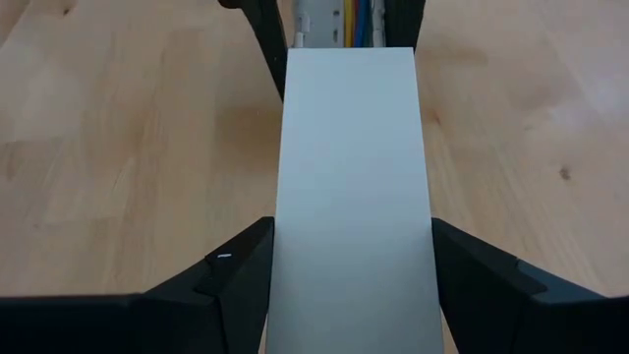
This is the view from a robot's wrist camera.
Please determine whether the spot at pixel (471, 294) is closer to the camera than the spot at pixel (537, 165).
Yes.

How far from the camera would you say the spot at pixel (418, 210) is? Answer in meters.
0.101

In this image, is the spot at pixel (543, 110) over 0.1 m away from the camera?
Yes.

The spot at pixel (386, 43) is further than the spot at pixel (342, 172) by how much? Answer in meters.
0.038

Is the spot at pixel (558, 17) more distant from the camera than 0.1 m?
Yes.

